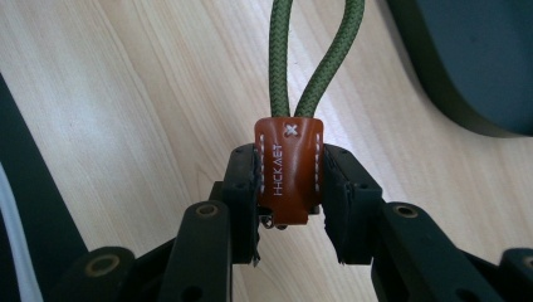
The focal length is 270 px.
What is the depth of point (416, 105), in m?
0.206
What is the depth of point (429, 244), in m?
0.057
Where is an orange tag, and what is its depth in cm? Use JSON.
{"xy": [289, 146], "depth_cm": 8.9}
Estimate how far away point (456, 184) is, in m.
0.208
